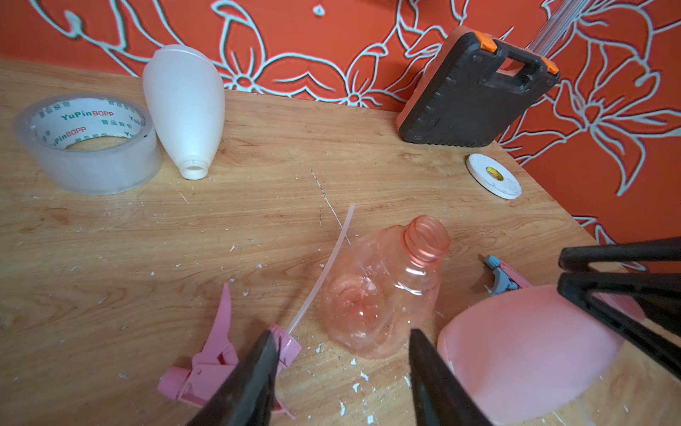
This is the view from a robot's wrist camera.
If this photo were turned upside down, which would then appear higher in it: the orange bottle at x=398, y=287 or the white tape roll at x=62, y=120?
the orange bottle
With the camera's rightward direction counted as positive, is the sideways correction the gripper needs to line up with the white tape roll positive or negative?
negative
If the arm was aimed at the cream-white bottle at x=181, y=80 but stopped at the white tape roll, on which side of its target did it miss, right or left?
left
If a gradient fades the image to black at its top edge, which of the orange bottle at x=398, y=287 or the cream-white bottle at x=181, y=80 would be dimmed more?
the cream-white bottle
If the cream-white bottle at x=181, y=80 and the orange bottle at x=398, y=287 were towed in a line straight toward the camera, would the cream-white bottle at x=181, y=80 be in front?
no
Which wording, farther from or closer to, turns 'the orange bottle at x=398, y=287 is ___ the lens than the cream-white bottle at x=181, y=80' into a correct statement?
closer to
